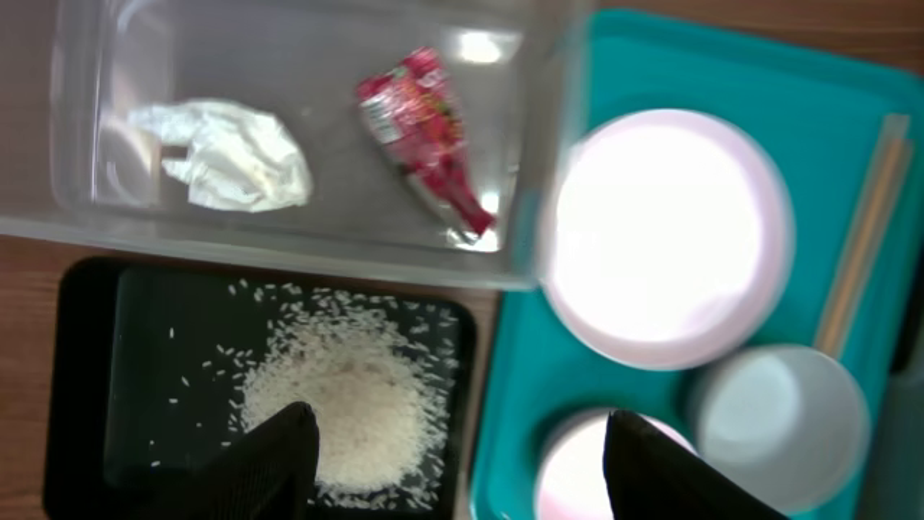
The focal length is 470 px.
Prompt: if the hand moves 500 mm straight ahead, does it still fall short of the white tissue
(yes/no)
Response: No.

Prompt: How far away from the viewer does the chopstick sit in millimeters?
Response: 355

Prompt: Tell me if the white tissue is further right than the fingers. (yes/no)
Response: No.

Prompt: Is the chopstick leftward or rightward of the gripper?
Response: right

